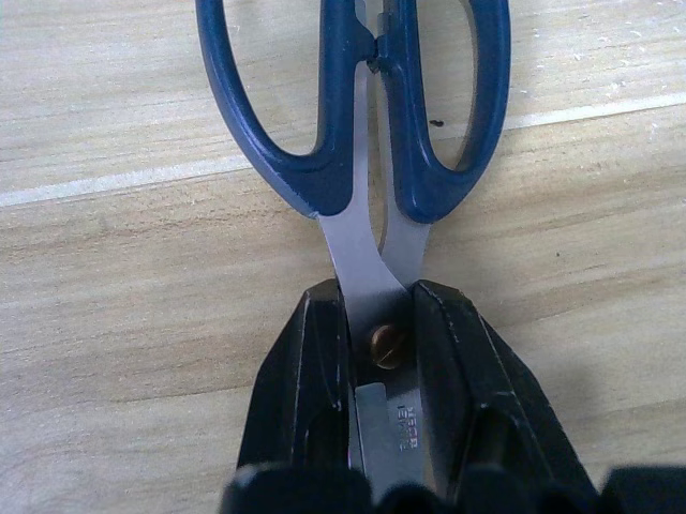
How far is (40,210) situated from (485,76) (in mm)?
128

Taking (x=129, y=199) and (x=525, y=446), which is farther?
(x=129, y=199)

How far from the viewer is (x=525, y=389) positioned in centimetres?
6.9

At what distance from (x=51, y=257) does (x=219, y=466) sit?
2.91 inches

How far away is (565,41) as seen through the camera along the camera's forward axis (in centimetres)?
12.8

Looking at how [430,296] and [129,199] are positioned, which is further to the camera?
[129,199]

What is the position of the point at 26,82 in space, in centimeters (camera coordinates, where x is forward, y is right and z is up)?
(12.3, -9.3, 5.2)

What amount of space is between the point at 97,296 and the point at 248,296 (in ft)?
0.137

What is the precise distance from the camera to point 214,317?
0.379 ft

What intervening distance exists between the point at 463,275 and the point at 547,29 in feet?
0.268

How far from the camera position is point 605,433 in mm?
115

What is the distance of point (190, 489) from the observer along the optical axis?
109 millimetres

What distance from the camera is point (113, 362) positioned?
0.113m

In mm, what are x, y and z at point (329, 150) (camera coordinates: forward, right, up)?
(91, -3, 23)

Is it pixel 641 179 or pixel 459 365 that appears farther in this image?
pixel 641 179

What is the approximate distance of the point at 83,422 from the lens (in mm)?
111

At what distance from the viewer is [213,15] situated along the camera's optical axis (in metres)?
0.087

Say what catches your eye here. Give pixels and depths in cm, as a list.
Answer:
- scissors (364, 118): 9.5 cm
